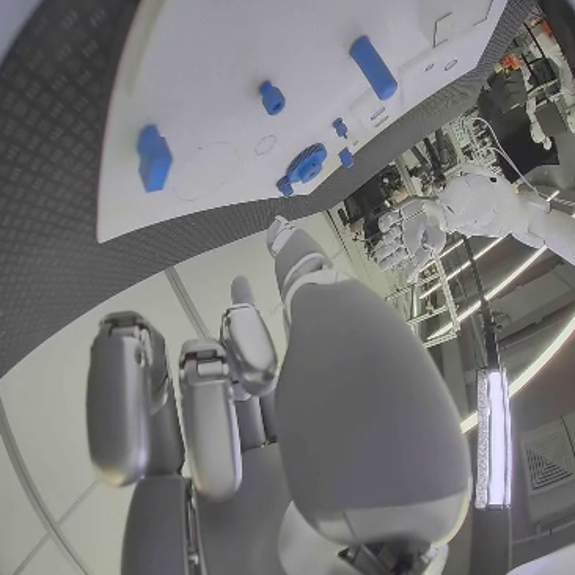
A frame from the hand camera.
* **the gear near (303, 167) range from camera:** 27.1 centimeters
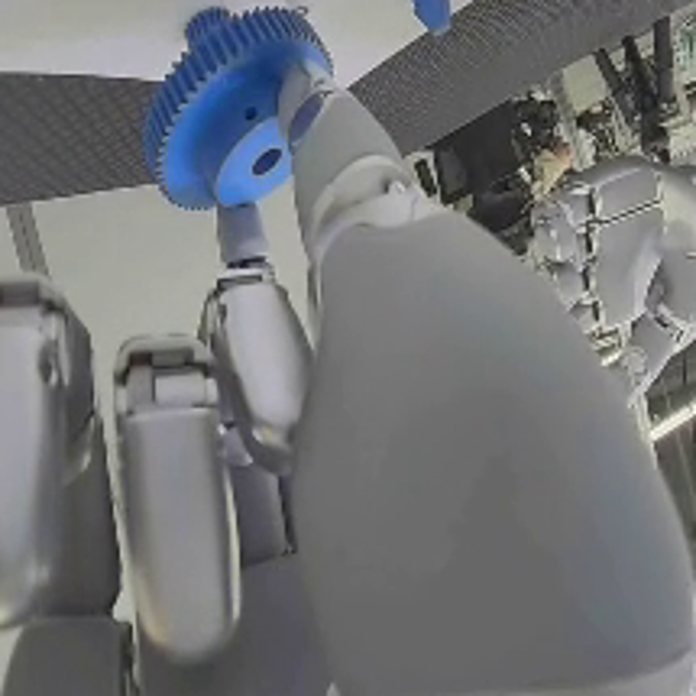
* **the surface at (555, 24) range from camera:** 34.8 centimeters
